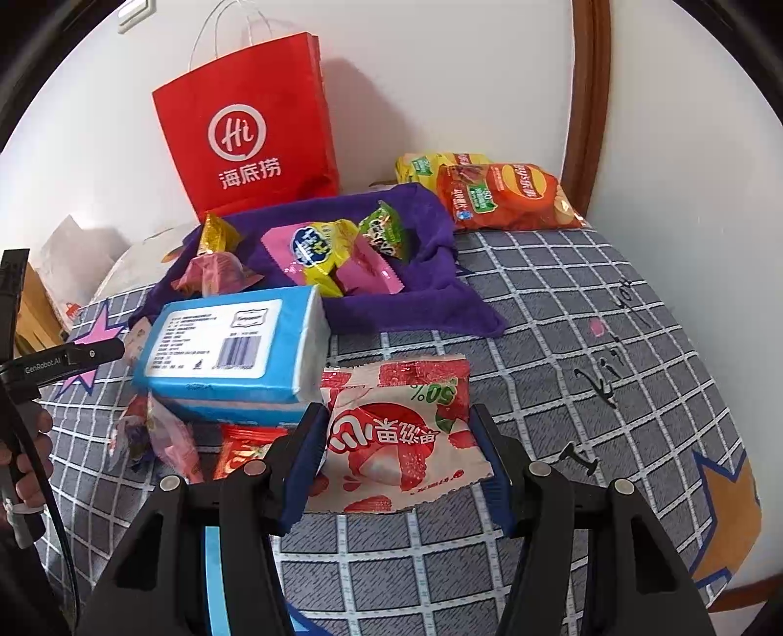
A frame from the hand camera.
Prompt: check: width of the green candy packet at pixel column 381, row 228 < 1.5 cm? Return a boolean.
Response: false

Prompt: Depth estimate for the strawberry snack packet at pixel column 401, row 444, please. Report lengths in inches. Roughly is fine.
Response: 4 in

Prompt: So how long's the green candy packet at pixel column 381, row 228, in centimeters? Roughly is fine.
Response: 6 cm

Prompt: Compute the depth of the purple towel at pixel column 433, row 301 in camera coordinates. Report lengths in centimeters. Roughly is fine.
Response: 23 cm

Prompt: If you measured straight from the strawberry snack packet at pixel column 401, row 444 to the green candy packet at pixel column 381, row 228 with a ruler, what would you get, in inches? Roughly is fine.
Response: 9 in

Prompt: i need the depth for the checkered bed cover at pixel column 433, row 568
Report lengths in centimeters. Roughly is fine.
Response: 13 cm

